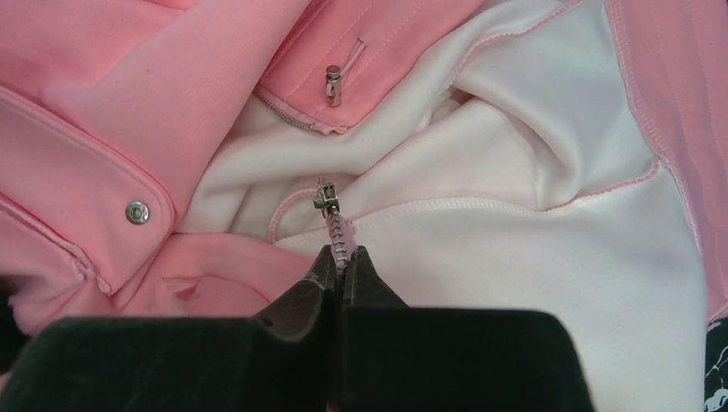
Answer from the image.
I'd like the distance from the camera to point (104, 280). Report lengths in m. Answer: ~0.220 m
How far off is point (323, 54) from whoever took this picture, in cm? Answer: ~21.9 cm
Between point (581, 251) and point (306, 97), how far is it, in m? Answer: ~0.188 m
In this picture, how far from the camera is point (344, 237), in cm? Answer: ~13.6 cm
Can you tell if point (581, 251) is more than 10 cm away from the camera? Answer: yes
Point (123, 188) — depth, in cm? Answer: ~20.7 cm
